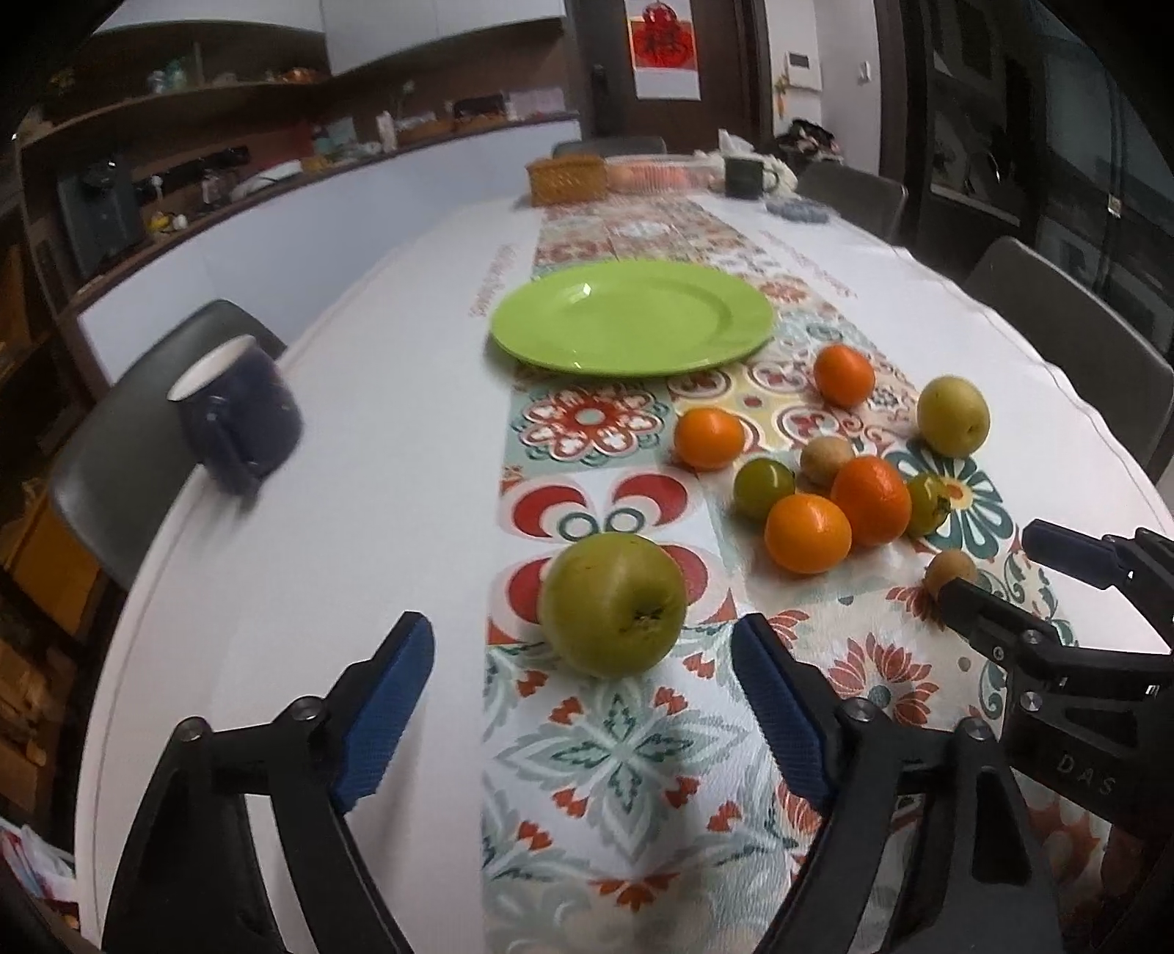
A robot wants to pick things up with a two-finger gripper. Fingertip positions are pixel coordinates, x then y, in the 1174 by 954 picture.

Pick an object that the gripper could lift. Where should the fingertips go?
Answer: [[514, 635], [713, 613]]

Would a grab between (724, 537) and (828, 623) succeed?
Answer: No

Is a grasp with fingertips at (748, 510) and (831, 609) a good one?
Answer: Yes

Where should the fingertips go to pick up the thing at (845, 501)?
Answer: [[792, 478], [878, 591]]

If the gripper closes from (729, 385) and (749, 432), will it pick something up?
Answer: No

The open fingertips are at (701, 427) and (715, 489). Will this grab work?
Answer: Yes

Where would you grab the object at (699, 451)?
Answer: [[648, 450], [765, 457]]

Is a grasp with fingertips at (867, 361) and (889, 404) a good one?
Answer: No

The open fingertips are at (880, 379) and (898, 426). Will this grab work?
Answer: No

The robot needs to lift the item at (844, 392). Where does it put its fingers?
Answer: [[788, 383], [890, 401]]

